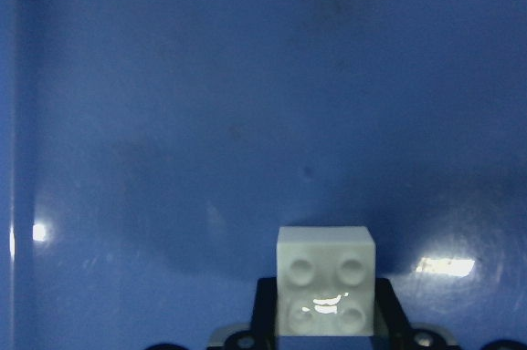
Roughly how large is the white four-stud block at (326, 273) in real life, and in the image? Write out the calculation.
Real size ≈ 3.5 cm
Edges: (326, 227), (326, 334)
Size in the image = 334 − 227 = 107 px
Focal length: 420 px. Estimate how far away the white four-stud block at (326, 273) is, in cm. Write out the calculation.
Depth = focal length × real size / size in the image = 420 × 3.5 / 107 = 13.7 cm
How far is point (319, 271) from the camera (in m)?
0.14
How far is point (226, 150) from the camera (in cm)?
15.1
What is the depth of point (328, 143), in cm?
15.0
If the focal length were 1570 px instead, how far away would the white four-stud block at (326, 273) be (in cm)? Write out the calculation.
Depth = focal length × real size / size in the image = 1570 × 3.5 / 107 = 51.4 cm
